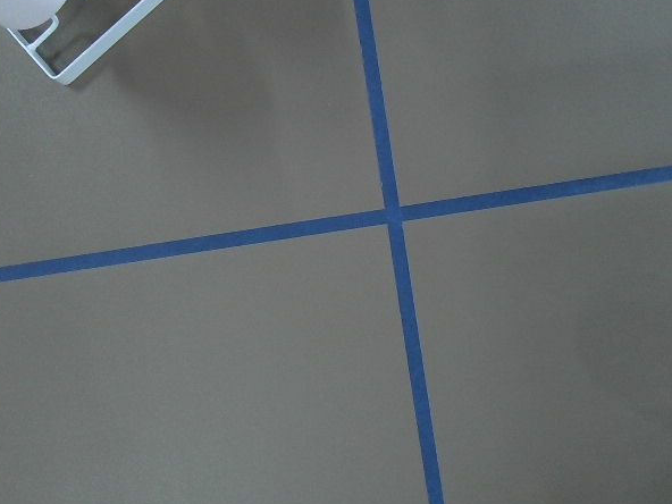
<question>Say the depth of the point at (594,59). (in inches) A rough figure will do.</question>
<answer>It's 13 inches away.</answer>
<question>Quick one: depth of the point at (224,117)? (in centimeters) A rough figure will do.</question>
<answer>Somewhere near 35 centimeters.</answer>
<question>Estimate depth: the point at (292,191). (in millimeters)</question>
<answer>That's 352 millimeters.</answer>
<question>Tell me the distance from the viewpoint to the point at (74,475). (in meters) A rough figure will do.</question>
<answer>It's roughly 0.36 meters from the lens.</answer>
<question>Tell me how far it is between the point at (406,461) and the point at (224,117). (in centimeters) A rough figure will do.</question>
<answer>That's roughly 26 centimeters.</answer>
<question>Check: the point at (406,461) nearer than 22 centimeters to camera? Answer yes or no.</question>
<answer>No</answer>
